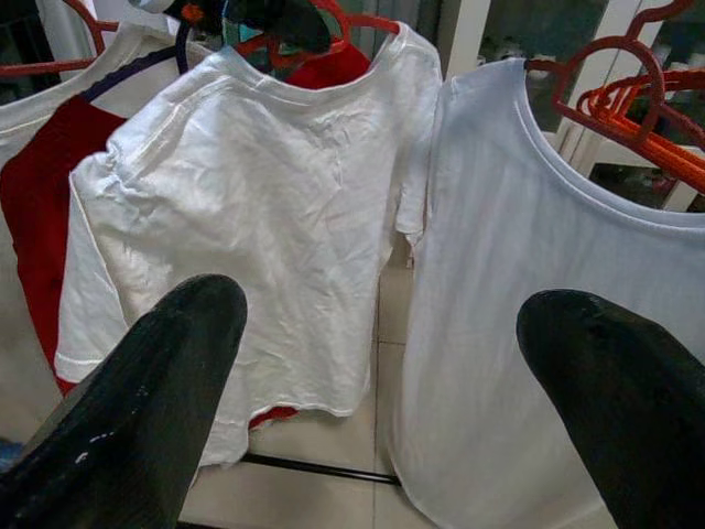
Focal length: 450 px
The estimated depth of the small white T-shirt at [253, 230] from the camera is 428 mm.
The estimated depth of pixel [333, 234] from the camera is 496 mm.
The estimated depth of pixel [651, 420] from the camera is 66 mm.
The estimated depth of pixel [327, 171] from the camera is 442 mm.
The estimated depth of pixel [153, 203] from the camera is 324 mm.
